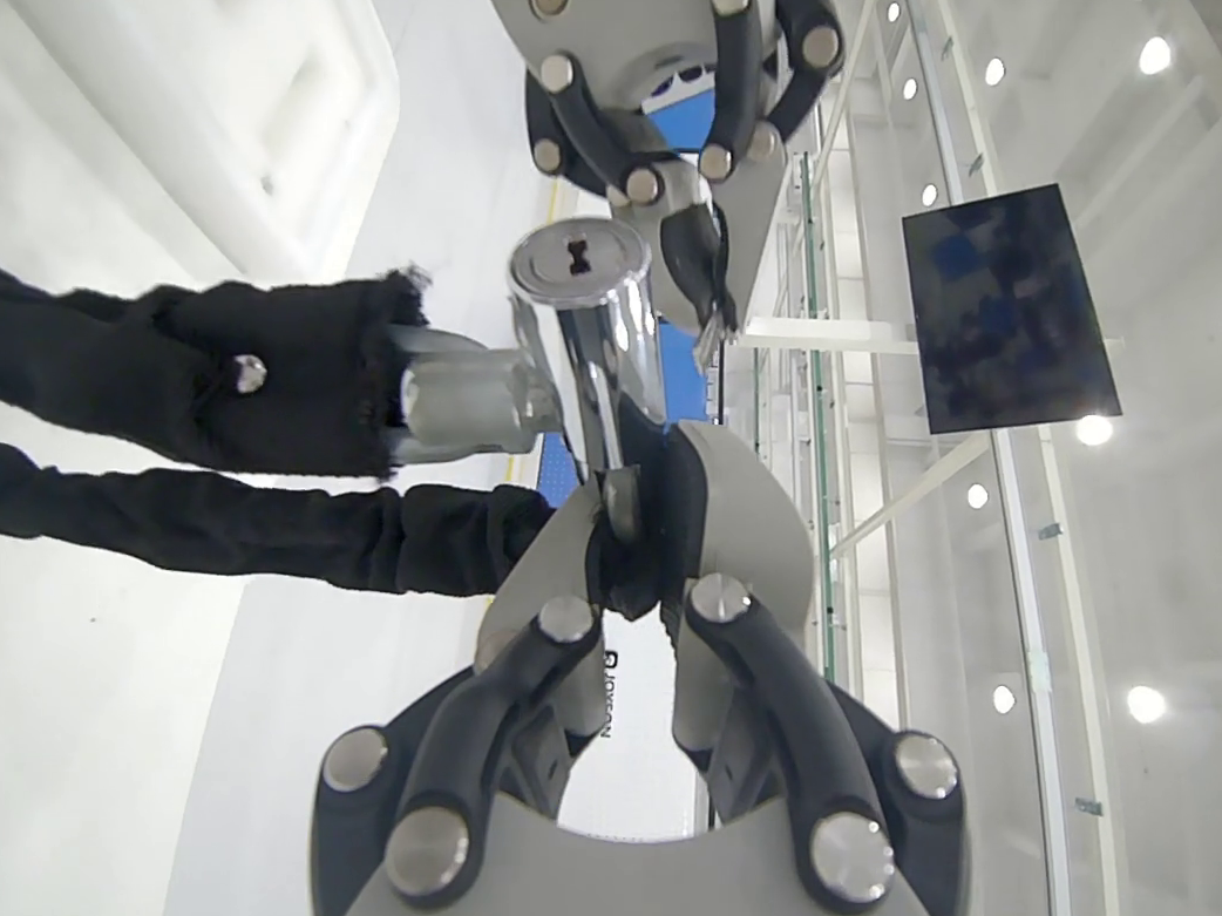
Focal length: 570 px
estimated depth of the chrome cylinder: 7.8 centimetres
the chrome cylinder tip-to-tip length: 4.1 centimetres
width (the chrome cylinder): 2.1 centimetres
